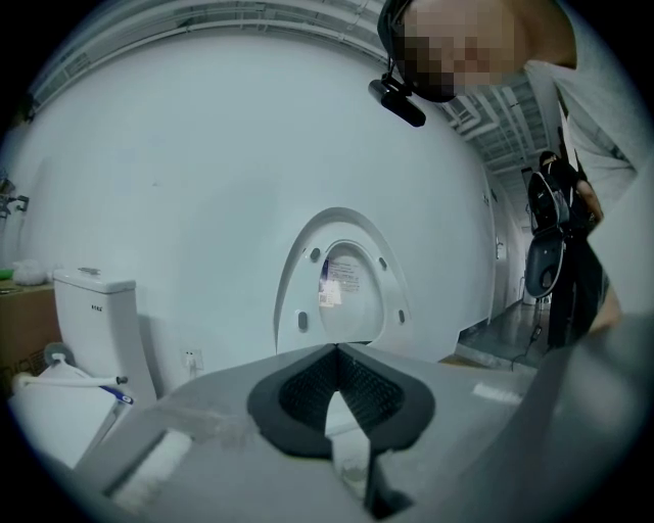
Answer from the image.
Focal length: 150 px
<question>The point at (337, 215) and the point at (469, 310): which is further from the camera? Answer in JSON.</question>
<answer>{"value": "point at (469, 310)"}</answer>
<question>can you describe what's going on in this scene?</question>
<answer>a gripper is in front of a white wall, with a white toilet seat standing upright ahead of it. a white tank and a cardboard box are on the left, and a person with headgear and a blurred face leans in at the top right. another person in dark clothes is standing further back on the right, under a ceiling with exposed pipes.</answer>
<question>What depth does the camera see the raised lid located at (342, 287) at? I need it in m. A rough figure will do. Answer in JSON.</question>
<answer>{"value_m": 0.48}</answer>
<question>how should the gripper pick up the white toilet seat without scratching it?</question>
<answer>grip it gently by its rim and lift slowly so it doesn't knock against anything.</answer>
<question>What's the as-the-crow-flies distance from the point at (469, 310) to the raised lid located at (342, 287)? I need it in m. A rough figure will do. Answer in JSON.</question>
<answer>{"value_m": 1.30}</answer>
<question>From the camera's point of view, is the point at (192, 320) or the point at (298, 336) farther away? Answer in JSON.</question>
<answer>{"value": "point at (192, 320)"}</answer>
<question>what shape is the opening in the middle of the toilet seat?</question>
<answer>a rounded oval</answer>
